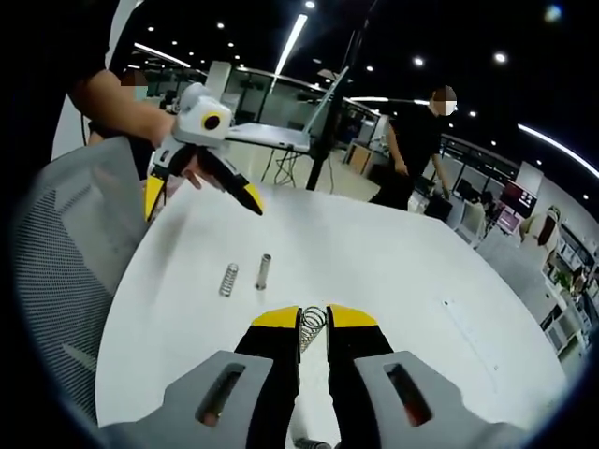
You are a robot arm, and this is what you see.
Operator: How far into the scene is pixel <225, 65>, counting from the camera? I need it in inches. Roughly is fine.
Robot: 154
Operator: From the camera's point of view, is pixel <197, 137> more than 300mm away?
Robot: No.
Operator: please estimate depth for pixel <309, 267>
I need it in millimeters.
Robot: 330
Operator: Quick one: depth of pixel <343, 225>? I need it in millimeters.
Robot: 511
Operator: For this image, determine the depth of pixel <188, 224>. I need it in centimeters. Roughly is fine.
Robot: 32
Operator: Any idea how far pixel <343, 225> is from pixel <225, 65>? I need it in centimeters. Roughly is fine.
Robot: 604
